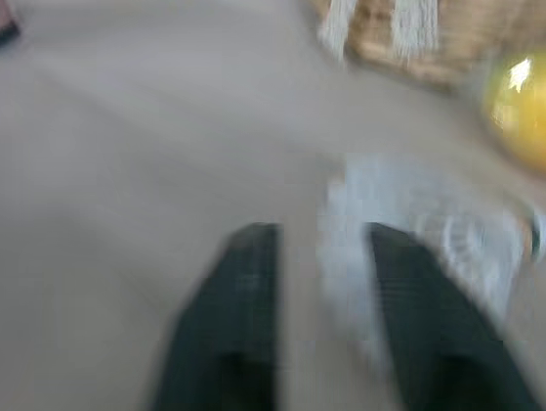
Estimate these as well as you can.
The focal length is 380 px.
Is the point at 317,150 in front of the point at 501,286, as seen from the camera? Reply YES or NO.
NO
quick q: the point at 231,171 under 10 cm from the cam? Reply YES or NO.
NO
Is the point at 355,215 in excess of 8 cm from the lens? Reply YES or NO.
YES
Guess how far the point at 498,2 is from the lens. Report lengths in cm.
20.0 cm
